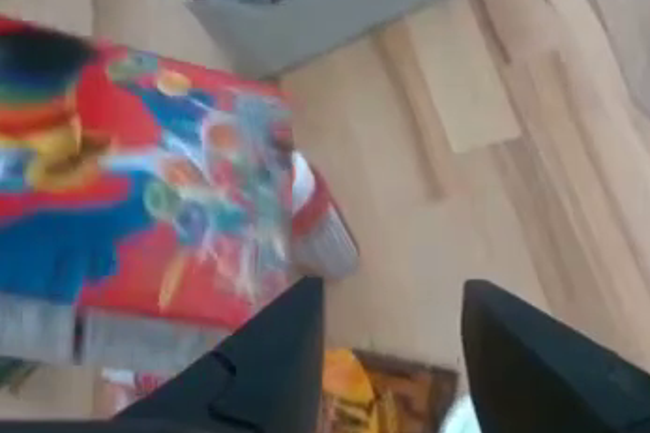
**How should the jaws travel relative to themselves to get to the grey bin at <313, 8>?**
Left: 1.3 in, up: 1.3 in, forward: 11.9 in

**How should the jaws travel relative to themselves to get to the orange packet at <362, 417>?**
Left: 0.1 in, down: 5.9 in, forward: 5.7 in

